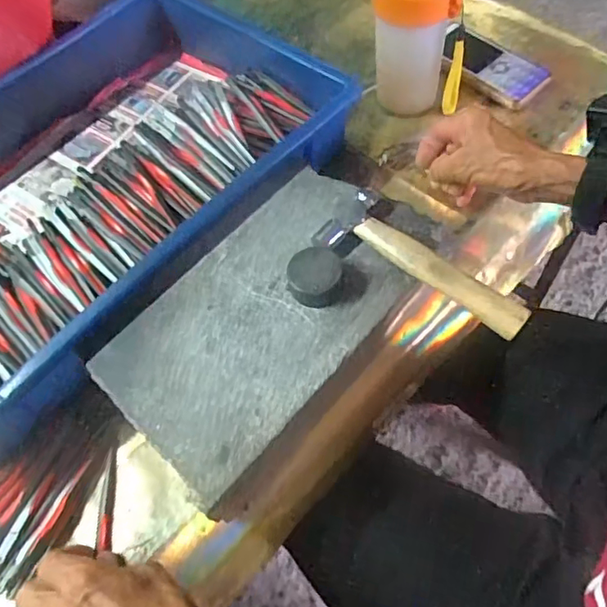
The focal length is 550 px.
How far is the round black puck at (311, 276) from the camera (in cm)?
37.8
